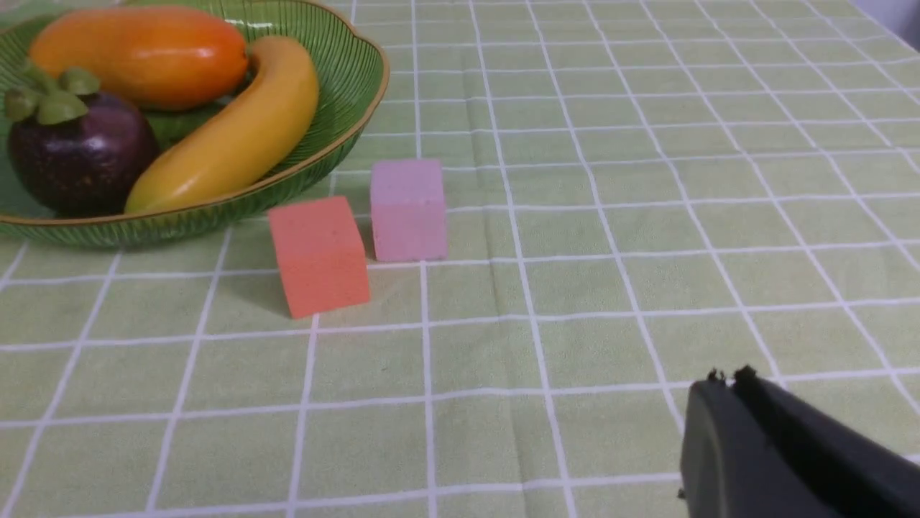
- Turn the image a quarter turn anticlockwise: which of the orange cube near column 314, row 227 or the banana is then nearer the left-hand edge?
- the banana
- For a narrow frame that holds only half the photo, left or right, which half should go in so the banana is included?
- left
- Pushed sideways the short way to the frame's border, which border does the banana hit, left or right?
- left
